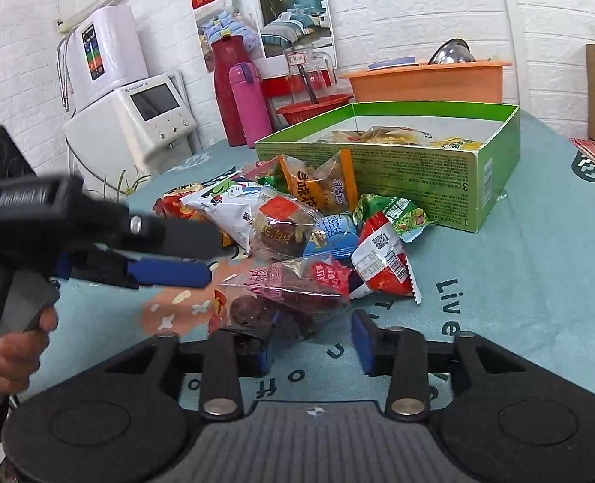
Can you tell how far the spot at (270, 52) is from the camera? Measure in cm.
about 72.3 centimeters
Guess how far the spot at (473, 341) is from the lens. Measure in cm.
about 8.0 centimeters
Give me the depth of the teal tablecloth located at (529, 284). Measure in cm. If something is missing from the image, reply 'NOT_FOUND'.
about 16.3 centimeters
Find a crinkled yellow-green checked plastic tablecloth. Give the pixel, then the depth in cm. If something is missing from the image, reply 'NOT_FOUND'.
NOT_FOUND
